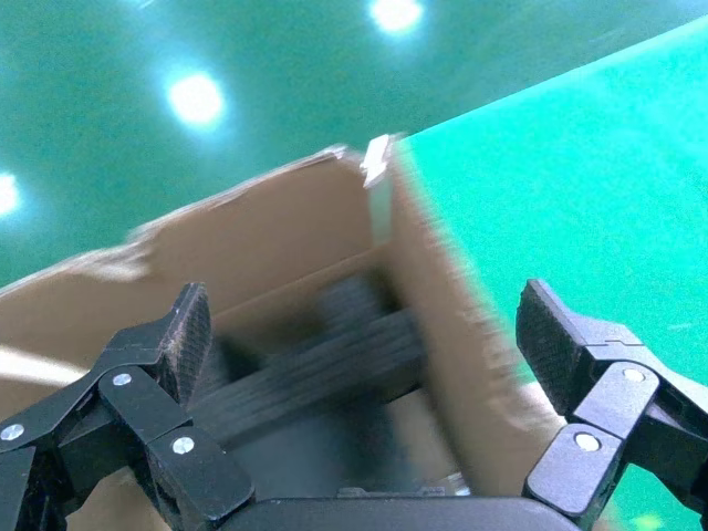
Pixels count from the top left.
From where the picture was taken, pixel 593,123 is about 488 millimetres away.
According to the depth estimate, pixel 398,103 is 501 millimetres from the camera.
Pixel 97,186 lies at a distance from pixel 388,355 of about 349 millimetres.
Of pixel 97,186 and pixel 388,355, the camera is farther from pixel 97,186.
